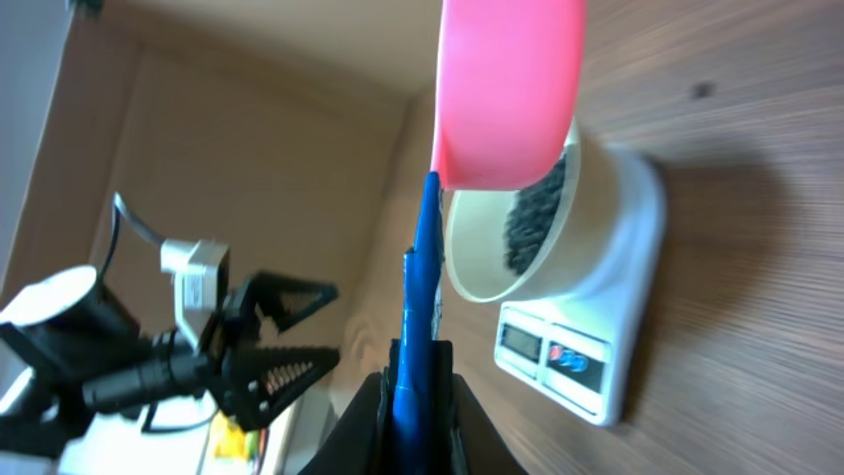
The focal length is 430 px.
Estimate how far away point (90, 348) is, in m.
0.31
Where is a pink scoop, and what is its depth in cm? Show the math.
Position in the image: (511, 41)
Opposite edges: (437, 90), (575, 98)
Size in the image = √((575 − 437)² + (98 − 90)²) = 138 px
Physical size ≈ 3.9 cm
Distance from the camera = focal length × physical size ÷ size in the image = 430 × 3.9 ÷ 138 = 12.2 cm
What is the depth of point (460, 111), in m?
0.12
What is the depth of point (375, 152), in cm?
109.8
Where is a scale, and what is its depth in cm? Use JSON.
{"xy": [567, 334], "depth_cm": 34.8}
